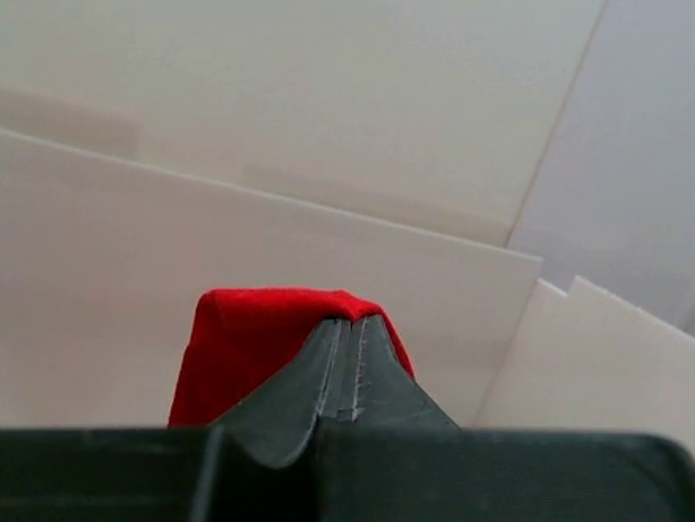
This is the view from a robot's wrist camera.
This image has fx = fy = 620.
Query: Is it the case that the spot at column 195, row 298 is closer to the camera than the spot at column 627, row 86?
Options: No | Yes
Result: Yes
Query: Find which of the spot at column 582, row 359 and the spot at column 441, row 413 lies farther from the camera.
Options: the spot at column 441, row 413 | the spot at column 582, row 359
Result: the spot at column 582, row 359
Query: From the camera, how far is the spot at column 163, row 366?
Options: 86 cm | 47 cm | 156 cm
Result: 86 cm
